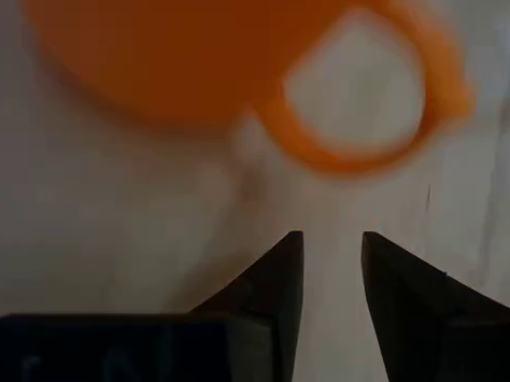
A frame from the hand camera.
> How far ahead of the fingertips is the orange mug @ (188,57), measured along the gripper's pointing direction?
3.4 cm
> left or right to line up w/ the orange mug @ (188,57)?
left
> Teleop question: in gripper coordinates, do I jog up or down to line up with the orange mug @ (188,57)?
up
